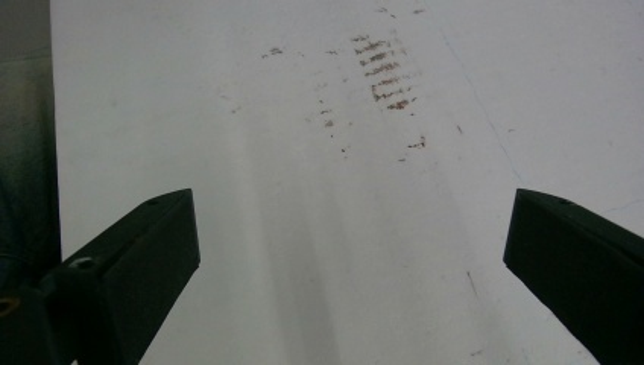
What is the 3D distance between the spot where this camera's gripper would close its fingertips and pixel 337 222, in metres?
0.104

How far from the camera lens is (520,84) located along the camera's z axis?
257 mm

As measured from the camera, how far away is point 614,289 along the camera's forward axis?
6.6cm

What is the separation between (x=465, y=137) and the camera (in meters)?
0.240

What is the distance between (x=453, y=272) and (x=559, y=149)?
4.97 inches

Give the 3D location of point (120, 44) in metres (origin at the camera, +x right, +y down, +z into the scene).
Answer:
(-0.154, -0.105, 0.251)

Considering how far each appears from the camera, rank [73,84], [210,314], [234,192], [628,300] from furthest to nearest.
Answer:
1. [73,84]
2. [234,192]
3. [210,314]
4. [628,300]

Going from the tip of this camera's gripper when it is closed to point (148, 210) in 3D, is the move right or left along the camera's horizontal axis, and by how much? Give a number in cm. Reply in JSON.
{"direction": "left", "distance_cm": 5.1}

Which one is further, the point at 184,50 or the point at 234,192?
the point at 184,50

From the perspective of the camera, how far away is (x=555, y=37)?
0.901 ft

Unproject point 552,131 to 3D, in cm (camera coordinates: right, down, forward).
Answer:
(17.2, -3.8, 24.5)

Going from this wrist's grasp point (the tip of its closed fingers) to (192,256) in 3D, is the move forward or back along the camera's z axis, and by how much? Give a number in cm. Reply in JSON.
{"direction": "back", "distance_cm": 2.3}

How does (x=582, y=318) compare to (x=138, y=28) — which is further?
(x=138, y=28)

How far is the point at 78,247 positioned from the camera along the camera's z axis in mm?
202

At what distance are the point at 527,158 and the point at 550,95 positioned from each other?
0.062 meters

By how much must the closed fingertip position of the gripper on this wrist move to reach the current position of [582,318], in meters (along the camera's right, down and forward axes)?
(0.050, 0.024, -0.038)

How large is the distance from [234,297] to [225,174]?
0.260ft

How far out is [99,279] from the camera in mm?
57

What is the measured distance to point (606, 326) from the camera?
0.225 feet

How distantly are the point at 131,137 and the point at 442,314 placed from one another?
0.235 metres

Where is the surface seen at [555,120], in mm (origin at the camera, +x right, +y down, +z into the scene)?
(177, -46, 248)

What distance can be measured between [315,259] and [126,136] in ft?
0.508

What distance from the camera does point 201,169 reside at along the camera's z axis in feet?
0.729

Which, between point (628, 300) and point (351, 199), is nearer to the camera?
point (628, 300)

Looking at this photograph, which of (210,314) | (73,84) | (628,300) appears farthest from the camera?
(73,84)

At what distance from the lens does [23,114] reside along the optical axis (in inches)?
14.70

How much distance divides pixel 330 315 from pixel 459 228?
10.1cm
